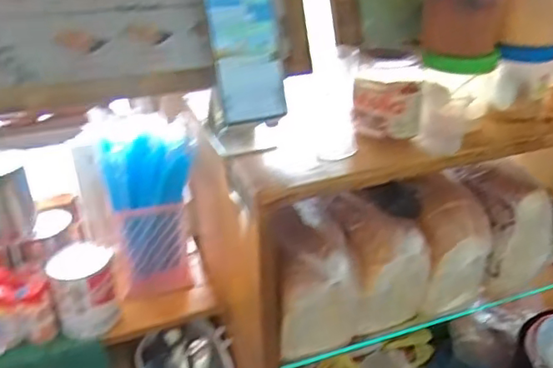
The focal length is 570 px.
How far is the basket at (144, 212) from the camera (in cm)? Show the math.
Endpoints: (138, 128), (171, 291)
Real size ~ 23.5 cm
Size in the image = sqrt((171 - 138)**2 + (291 - 128)**2) = 166 px
Distance from the camera = focal length * real size / size in the image = 570 * 23.5 / 166 = 80.7 cm
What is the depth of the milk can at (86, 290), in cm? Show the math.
Endpoints: (81, 241), (81, 339)
Real size ~ 12.7 cm
Size in the image = 339 - 241 = 98 px
Distance from the camera = focal length * real size / size in the image = 570 * 12.7 / 98 = 73.9 cm
